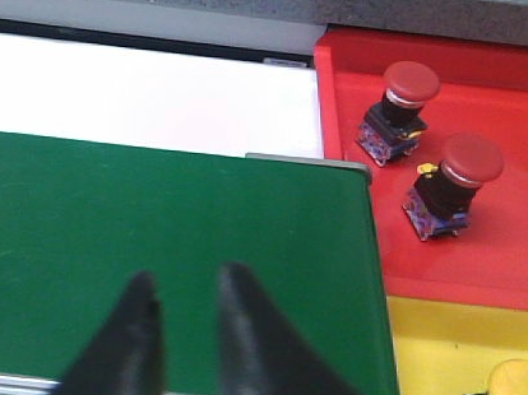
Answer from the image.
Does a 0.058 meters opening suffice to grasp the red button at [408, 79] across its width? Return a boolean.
true
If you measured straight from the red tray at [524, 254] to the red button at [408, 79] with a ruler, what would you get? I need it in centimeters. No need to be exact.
around 14 centimeters
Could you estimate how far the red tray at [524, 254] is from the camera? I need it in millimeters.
around 434 millimeters
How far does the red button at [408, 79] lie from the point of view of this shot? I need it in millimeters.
around 436 millimeters
